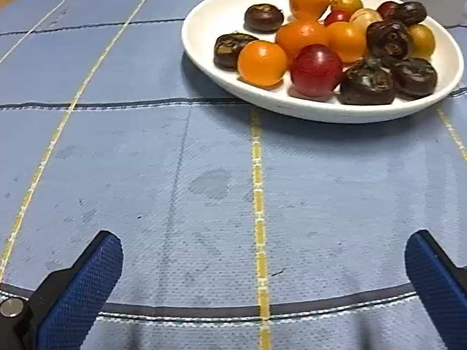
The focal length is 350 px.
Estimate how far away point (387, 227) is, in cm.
18.7
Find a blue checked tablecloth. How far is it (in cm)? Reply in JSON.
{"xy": [155, 172], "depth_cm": 21.5}
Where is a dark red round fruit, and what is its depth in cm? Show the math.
Pixel: (316, 70)
Endpoints: (289, 70), (341, 73)
Apparent size = sqrt((341 - 289)^2 + (73 - 70)^2) = 52 px
Actual size: about 3.8 cm
Depth = focal length * actual size / apparent size = 350 * 3.8 / 52 = 25.6 cm
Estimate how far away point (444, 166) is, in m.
0.22
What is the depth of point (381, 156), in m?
0.23
